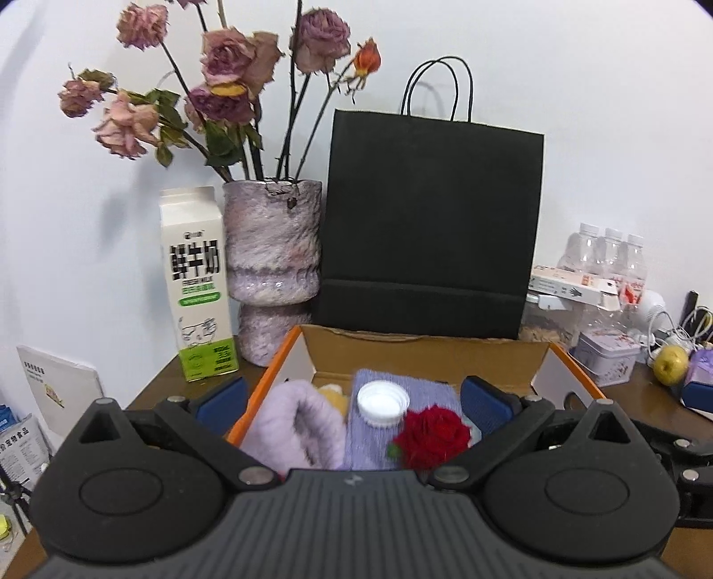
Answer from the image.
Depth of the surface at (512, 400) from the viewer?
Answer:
102mm
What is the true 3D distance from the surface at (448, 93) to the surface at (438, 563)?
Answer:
517mm
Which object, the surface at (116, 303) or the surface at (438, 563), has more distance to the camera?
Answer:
the surface at (116, 303)
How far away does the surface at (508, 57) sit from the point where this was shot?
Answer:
374mm
